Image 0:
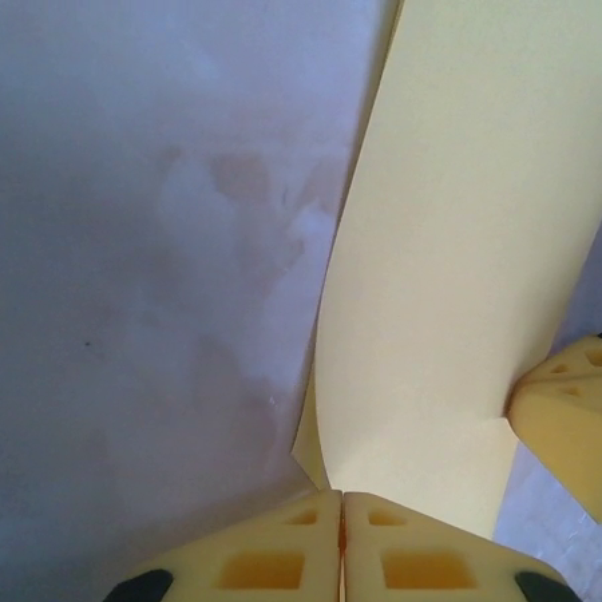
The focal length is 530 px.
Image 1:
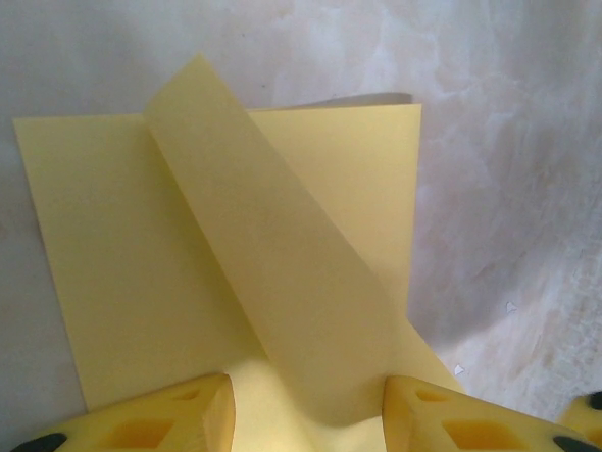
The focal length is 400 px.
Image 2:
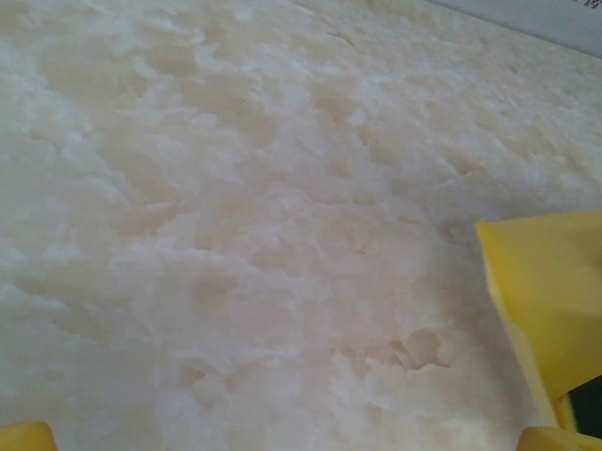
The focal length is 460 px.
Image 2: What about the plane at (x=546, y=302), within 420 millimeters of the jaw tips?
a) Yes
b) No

a)

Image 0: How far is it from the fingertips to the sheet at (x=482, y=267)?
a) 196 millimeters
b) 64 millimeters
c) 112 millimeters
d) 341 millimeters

b)

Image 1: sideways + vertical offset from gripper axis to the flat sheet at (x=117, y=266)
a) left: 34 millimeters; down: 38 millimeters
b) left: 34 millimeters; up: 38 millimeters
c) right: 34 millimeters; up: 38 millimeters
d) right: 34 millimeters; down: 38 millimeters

b)

